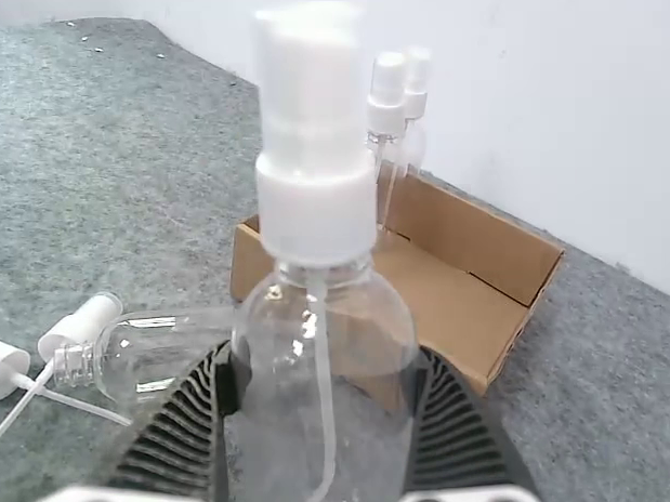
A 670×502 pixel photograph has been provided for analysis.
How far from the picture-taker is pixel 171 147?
427mm

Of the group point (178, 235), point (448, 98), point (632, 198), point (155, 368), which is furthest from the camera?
point (448, 98)

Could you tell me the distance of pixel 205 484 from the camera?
82 millimetres

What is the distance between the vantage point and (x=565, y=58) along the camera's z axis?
38.4 centimetres

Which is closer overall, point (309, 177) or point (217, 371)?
point (309, 177)

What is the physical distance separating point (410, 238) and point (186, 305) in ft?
0.587

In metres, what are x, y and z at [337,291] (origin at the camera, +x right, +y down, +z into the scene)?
(0.000, 0.009, 0.104)

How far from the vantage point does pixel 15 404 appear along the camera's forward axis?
221 mm

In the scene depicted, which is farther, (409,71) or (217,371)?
(409,71)

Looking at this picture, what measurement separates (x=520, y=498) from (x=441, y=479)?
0.014 m

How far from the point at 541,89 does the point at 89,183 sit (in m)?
0.363

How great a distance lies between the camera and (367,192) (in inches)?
3.71

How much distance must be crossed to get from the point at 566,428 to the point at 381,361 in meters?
0.220

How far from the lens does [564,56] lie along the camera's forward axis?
0.384 metres

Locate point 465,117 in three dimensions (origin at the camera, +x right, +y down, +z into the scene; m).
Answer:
(0.121, -0.123, 0.450)

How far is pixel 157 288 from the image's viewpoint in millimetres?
292

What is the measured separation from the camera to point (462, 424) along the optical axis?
3.71 inches

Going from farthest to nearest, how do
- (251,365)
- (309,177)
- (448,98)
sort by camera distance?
(448,98), (251,365), (309,177)

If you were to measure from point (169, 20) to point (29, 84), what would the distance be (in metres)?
0.231

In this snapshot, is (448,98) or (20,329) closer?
(20,329)

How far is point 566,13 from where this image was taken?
0.372 metres

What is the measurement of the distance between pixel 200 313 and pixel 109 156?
0.618ft

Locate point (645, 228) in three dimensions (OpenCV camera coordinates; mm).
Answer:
(254, -18, 397)
